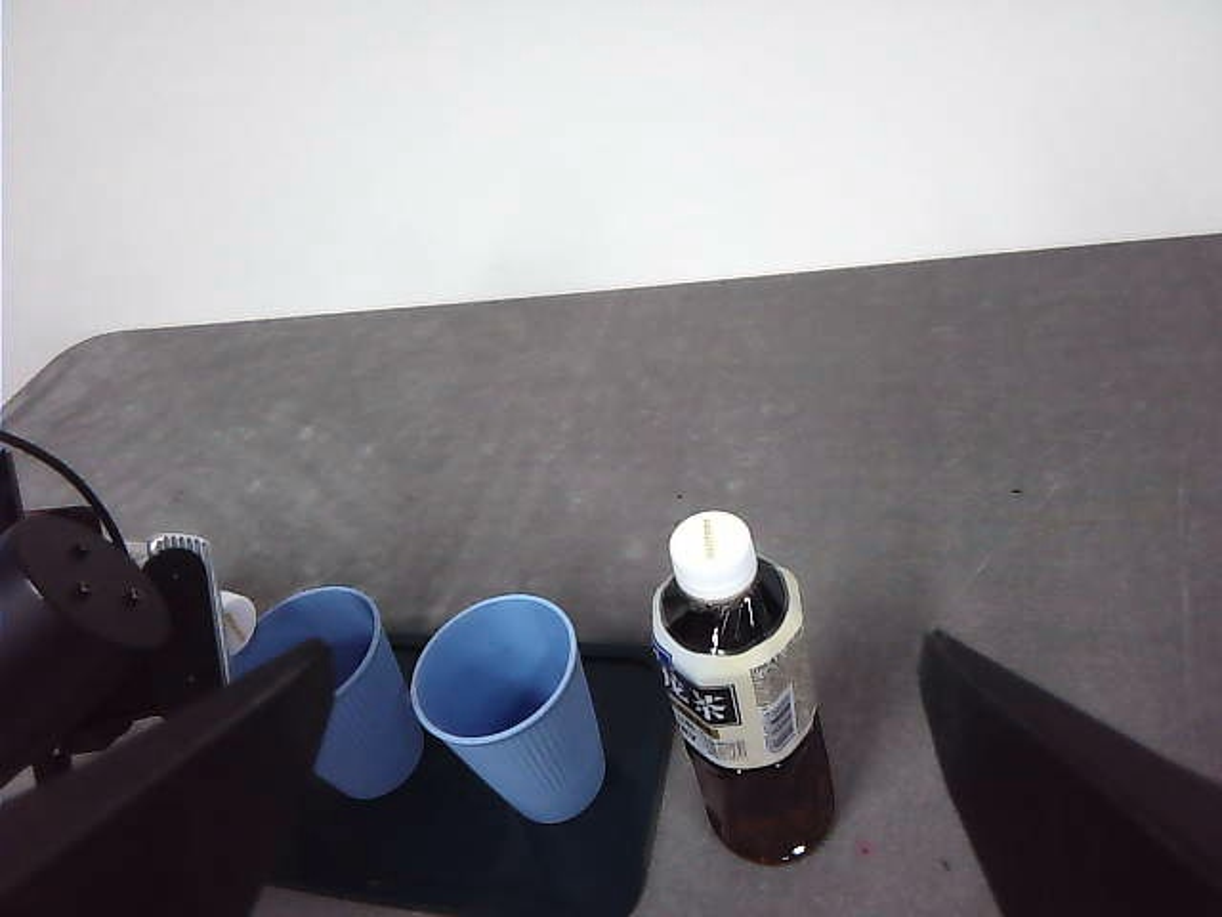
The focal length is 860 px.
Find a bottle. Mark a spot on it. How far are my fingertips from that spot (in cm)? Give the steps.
Where the fingertips would meet: pixel (633, 662), depth ≈ 12.3 cm
Bottle: pixel (728, 612), depth ≈ 31.7 cm
Ahead = object depth - fingertip depth = 31.7 - 12.3 = 19.4 cm
Right of the fingertips ≈ 3.7 cm
Down from the fingertips ≈ 2.8 cm
Distance = √(ahead² + right² + down²) = √(19.4² + 3.7² + 2.8²) = 19.9 cm
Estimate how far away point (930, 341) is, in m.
0.683
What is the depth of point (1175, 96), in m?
0.638
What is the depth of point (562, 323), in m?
0.818
